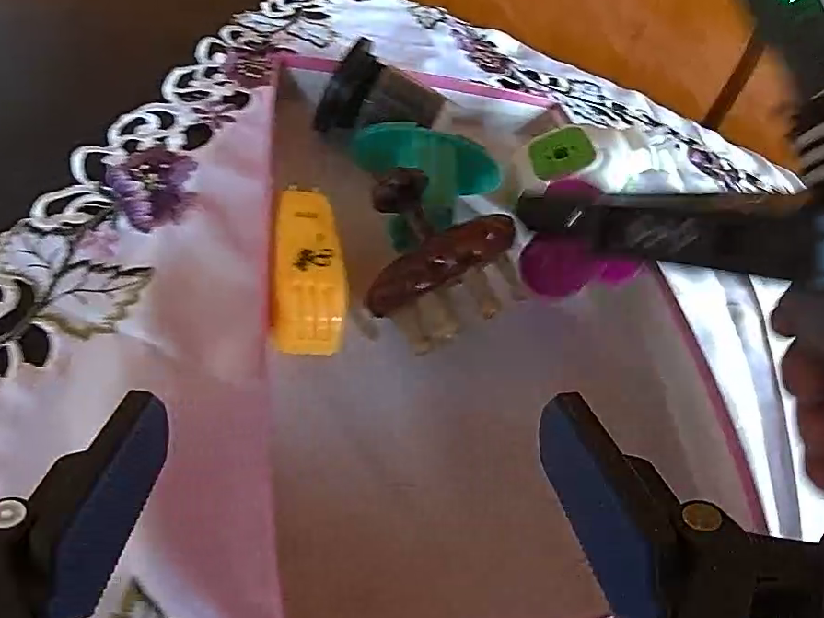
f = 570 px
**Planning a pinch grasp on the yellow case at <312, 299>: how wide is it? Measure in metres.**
Roughly 0.026 metres.

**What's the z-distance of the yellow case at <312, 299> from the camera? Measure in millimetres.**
Roughly 198 millimetres.

